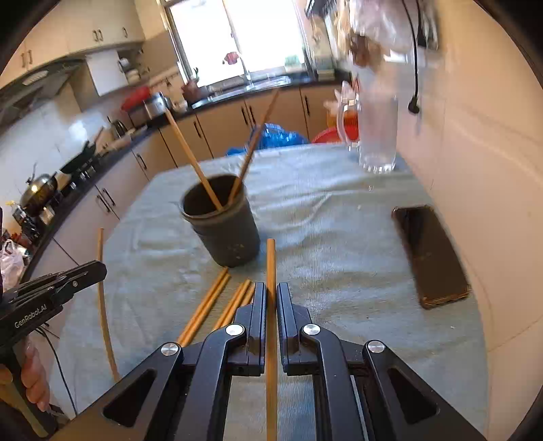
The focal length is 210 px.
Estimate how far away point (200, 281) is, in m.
0.277
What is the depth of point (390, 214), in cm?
28.2
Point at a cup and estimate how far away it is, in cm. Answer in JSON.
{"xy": [227, 231], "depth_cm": 23.2}
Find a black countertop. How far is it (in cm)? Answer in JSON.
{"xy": [117, 152], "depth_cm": 103.3}
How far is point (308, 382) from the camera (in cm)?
16.2
